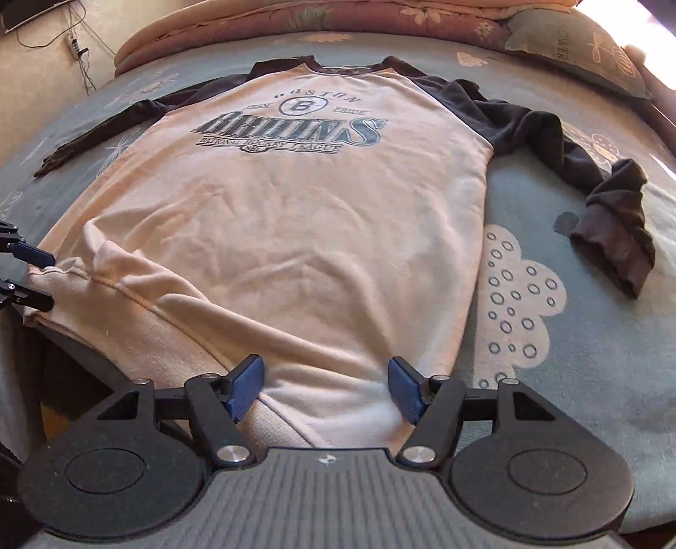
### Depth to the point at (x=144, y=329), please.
Maybe 17.5 cm.

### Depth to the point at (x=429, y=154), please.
Maybe 25.7 cm.

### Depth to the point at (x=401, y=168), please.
Maybe 24.9 cm.

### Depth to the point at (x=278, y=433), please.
Maybe 13.5 cm.

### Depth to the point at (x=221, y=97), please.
Maybe 40.3 cm.

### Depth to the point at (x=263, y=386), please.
Maybe 15.5 cm.

